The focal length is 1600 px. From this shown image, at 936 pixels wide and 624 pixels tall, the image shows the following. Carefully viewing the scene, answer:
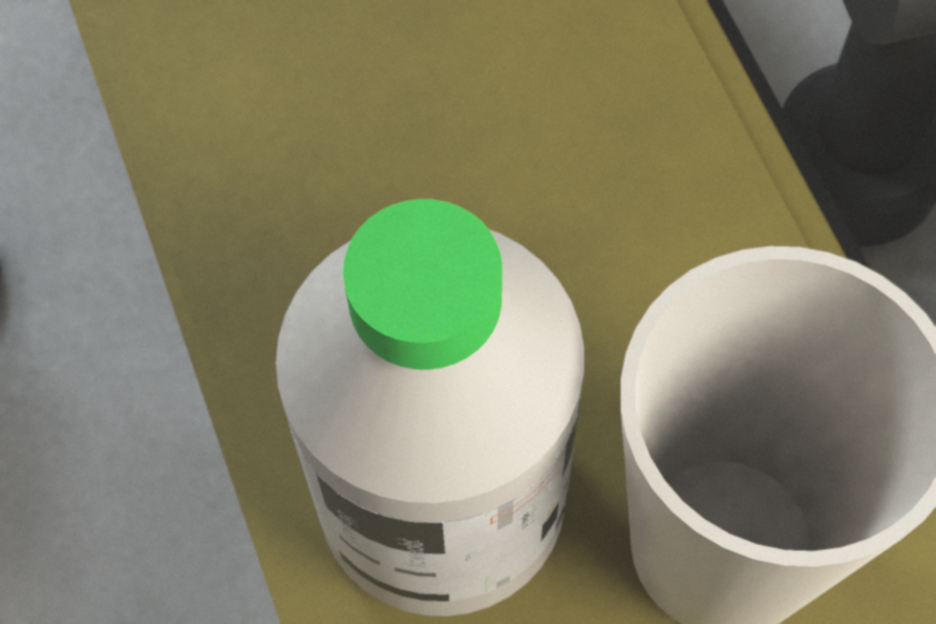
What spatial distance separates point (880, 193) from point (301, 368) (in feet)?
1.114

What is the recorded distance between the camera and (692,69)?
0.476 m

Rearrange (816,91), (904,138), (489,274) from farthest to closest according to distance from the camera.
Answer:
(816,91) > (904,138) > (489,274)

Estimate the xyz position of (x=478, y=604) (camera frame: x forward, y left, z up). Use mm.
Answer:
(404, -3, -74)

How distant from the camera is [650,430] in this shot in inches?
14.70

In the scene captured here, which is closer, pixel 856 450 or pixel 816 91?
pixel 856 450

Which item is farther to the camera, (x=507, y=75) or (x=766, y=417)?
(x=507, y=75)

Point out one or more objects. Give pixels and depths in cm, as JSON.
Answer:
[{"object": "bottle", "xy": [434, 407], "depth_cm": 31.2}]

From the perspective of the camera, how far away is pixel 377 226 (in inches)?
11.95

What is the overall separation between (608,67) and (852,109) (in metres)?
0.140

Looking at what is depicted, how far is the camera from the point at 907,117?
1.868 ft

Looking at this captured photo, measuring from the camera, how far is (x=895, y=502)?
1.120 feet

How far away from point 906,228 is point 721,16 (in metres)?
0.119

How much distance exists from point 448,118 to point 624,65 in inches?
2.17

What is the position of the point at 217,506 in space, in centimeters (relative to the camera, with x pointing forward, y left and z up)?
(59.1, 9.2, -7.2)

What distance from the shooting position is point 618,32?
1.581 feet

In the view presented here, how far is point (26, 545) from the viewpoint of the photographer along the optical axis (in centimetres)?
58.6

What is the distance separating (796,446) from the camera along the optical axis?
0.399m
